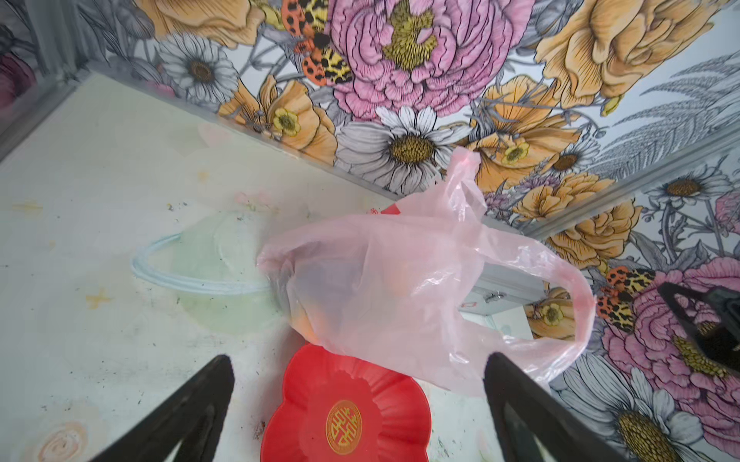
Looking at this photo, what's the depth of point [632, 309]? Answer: 0.644 m
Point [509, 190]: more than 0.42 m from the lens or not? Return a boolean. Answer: true
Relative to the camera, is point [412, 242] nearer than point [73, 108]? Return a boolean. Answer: true
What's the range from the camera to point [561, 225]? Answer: 0.822 m
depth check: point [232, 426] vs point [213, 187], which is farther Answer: point [213, 187]
